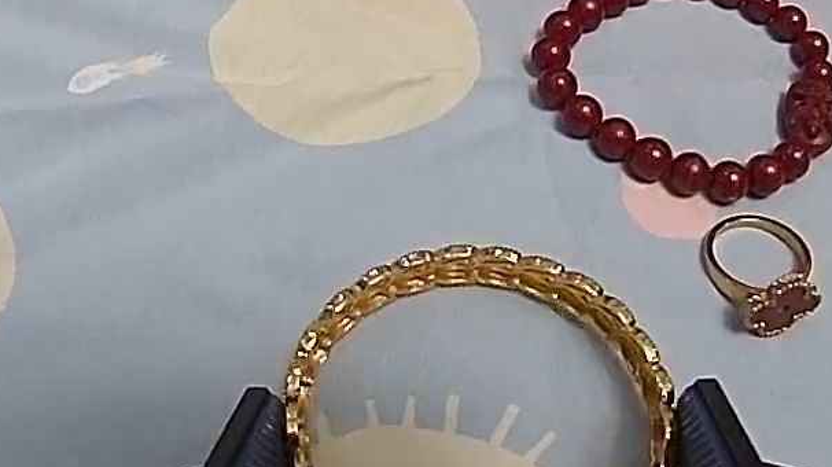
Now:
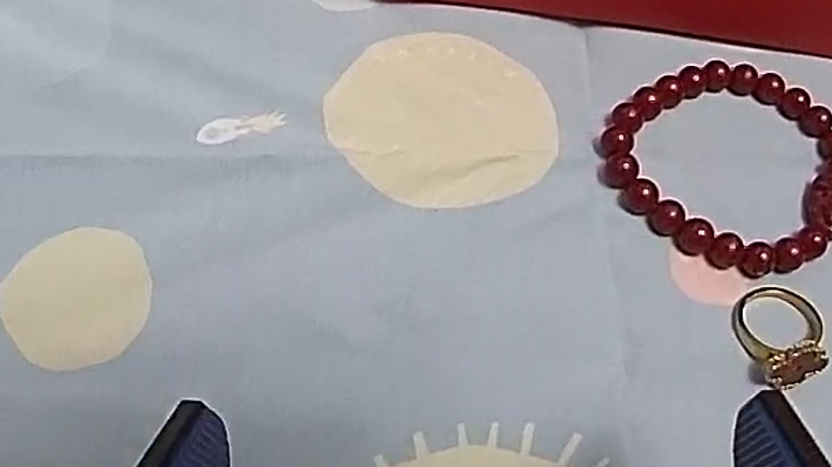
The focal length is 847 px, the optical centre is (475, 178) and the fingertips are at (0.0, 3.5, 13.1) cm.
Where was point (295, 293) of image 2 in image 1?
[172, 252]
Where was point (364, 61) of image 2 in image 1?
out of view
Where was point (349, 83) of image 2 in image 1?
[239, 12]
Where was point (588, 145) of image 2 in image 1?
[517, 61]
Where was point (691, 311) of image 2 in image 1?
[649, 246]
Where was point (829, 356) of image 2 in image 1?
[821, 293]
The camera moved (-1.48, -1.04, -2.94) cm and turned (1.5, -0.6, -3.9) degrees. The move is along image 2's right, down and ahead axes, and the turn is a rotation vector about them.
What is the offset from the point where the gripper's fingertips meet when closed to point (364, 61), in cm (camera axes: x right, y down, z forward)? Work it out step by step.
Same point in image 1: out of view, so can't triangulate
Estimated depth ≈ 20.2 cm
Right of the camera = (x - centre x) * depth / focal length = (364 - 475) * 20.2 / 847 = -2.6 cm
Down from the camera = (y - centre y) * depth / focal length = (61 - 178) * 20.2 / 847 = -2.8 cm
From the fingertips = (right, down, depth) - fingertips = (-2.6, -2.8, 20.2) - (0.0, 3.5, 13.1) = (-2.6, -6.3, 7.1) cm
Between the fingers? no
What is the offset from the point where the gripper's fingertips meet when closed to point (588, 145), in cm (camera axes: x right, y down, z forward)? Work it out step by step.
Same point in image 1: (517, 61)
Lens distortion: small
With the camera's turn undone = (517, 61) rotated by (-1.5, 0.6, 3.9) degrees = (533, 87)
Shift in y = 87 - 145 = -58 px
Pixels from centre = 87 - 178 = -91 px
Depth = (focal length * move down - pixels from centre * move ahead) / shift = (847 * (-1.04) - (-91) * (-2.94)) / (-58) = (-880.88 - 267.54) / (-58) = -1148.42 / (-58) = 19.8 cm
Right of the camera = (x - centre x) * depth / focal length = (588 - 475) * 19.8 / 847 = 2.6 cm
Down from the camera = (y - centre y) * depth / focal length = (145 - 178) * 19.8 / 847 = -0.8 cm
From the fingertips = (right, down, depth) - fingertips = (2.6, -0.8, 19.8) - (0.0, 3.5, 13.1) = (2.6, -4.3, 6.7) cm
Between the fingers? no
